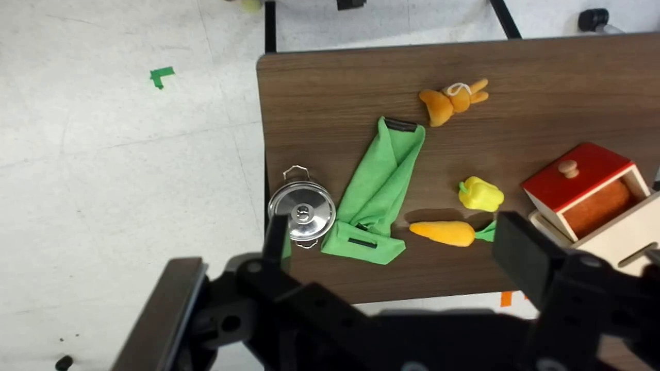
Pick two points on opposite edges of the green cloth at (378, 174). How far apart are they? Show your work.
Real span: about 23.7 cm
Edge pixels: (360, 259), (390, 119)
Apparent span = sqrt((390 - 360)^2 + (259 - 119)^2) = 143 px
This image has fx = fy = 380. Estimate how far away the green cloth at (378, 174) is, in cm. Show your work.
Depth = focal length * real span / apparent span = 380 * 23.7 / 143 = 63.0 cm
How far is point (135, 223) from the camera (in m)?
1.44
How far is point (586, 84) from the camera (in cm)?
55.8
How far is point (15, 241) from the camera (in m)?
1.45
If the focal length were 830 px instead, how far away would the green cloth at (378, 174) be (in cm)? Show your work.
Depth = focal length * real span / apparent span = 830 * 23.7 / 143 = 137.6 cm
